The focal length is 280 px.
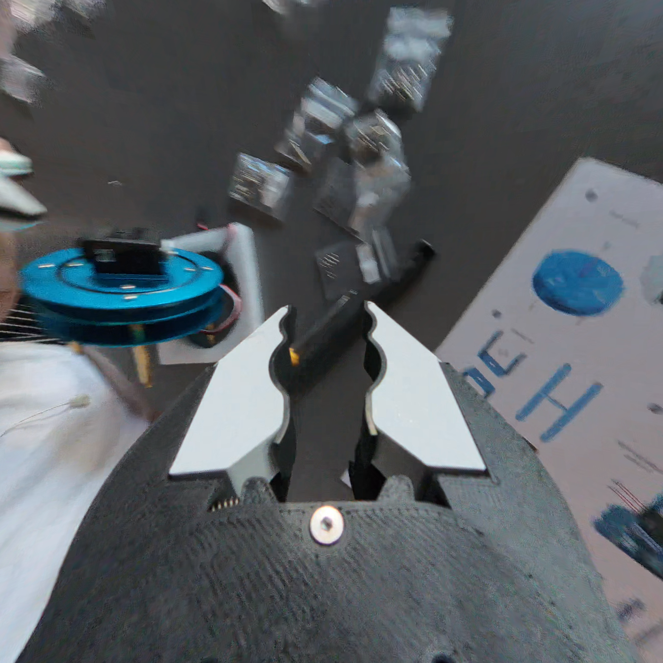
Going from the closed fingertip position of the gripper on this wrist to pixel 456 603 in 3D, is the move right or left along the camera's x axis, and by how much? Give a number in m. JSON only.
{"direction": "right", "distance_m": 0.020}

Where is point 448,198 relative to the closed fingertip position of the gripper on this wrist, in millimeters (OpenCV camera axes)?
(86, -83, 47)

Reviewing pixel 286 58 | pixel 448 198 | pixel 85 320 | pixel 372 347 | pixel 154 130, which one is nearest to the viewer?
pixel 372 347

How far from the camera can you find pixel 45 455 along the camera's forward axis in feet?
0.850

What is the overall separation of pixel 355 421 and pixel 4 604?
0.917ft

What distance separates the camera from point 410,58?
0.200m

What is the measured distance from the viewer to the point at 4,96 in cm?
34.9

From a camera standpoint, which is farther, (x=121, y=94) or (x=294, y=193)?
(x=121, y=94)

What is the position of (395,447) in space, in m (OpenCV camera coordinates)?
(0.016, 0.028, 0.068)

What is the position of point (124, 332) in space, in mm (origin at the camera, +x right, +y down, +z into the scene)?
(-136, 0, 184)

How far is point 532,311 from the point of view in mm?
186

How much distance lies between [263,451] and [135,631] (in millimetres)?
33

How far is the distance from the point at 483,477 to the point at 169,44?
416 mm

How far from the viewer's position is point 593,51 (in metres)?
0.170

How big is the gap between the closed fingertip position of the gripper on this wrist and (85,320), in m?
0.145

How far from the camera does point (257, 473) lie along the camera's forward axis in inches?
2.69

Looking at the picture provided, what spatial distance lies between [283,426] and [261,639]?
0.039 m

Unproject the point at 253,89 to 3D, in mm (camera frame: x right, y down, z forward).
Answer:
(-68, -211, 243)

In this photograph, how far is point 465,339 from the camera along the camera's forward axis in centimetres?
20.1

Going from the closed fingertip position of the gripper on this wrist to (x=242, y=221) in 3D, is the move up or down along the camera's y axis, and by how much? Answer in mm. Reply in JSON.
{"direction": "up", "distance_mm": 88}

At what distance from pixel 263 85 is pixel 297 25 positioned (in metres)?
0.051

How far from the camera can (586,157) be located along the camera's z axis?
0.572 ft

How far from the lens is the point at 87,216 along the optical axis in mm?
317

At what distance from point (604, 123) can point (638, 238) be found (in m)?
0.074

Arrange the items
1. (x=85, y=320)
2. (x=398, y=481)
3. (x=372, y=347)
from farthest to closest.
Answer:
(x=85, y=320) > (x=372, y=347) > (x=398, y=481)

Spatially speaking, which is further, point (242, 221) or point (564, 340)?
point (242, 221)

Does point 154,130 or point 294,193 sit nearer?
point 294,193
